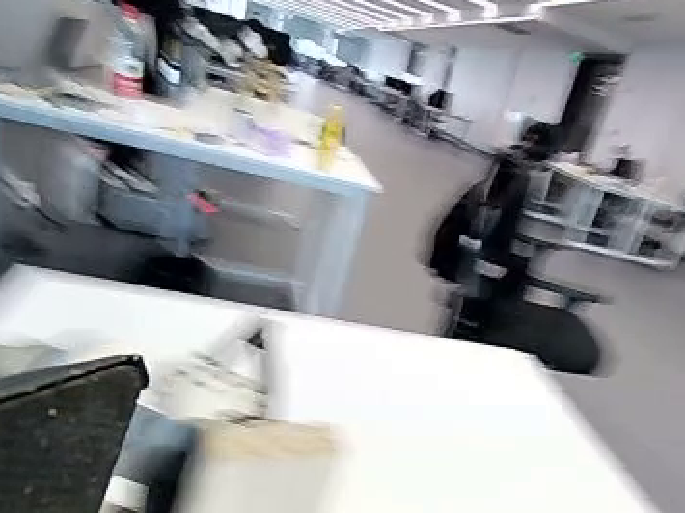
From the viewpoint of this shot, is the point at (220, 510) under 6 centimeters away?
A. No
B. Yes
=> A
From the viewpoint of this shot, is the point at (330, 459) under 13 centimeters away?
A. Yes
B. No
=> B
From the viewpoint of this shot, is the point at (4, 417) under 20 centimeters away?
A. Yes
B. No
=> A
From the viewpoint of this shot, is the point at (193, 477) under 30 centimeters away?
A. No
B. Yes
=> B
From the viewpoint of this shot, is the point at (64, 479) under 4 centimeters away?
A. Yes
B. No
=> B
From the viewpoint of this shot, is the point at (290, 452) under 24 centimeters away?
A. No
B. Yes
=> B
